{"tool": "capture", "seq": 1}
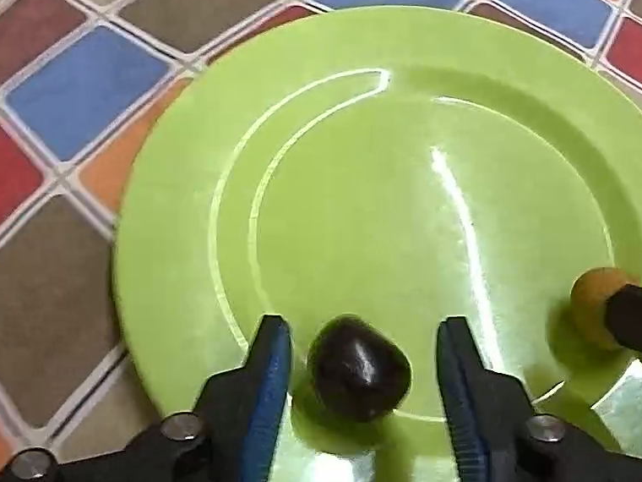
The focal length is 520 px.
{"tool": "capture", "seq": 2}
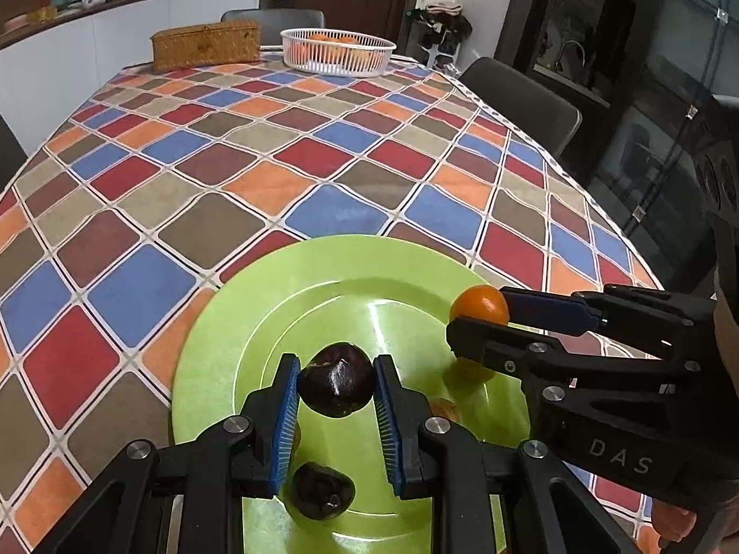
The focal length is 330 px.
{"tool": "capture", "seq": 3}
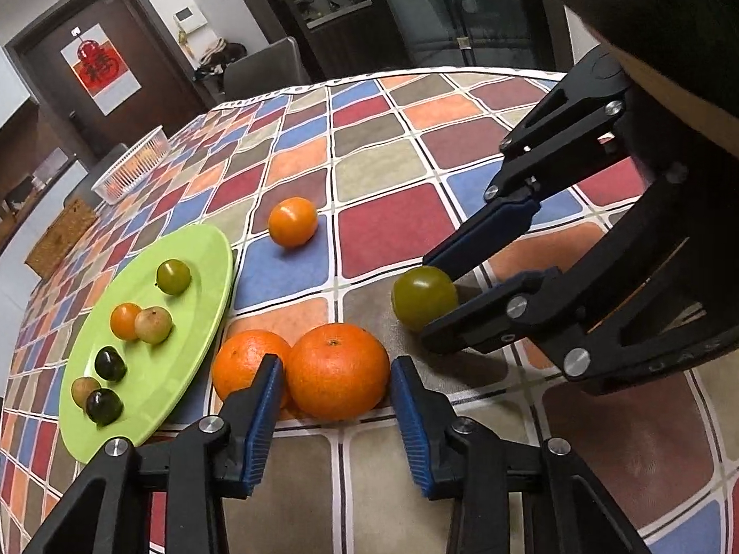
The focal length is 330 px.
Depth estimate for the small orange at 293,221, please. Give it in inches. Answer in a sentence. In camera coordinates, the small orange at 293,221 has a depth of 8.0in.
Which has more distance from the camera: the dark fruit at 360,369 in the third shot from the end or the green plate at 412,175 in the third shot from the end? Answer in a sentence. Of the pair the green plate at 412,175 in the third shot from the end and the dark fruit at 360,369 in the third shot from the end, the one farther out is the green plate.
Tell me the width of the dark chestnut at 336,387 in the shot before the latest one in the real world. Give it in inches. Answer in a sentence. The estimated width of the dark chestnut at 336,387 in the shot before the latest one is 1.1in.
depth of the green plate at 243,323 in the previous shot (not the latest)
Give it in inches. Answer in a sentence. The green plate at 243,323 in the previous shot (not the latest) appears at a camera distance of 7.1in.
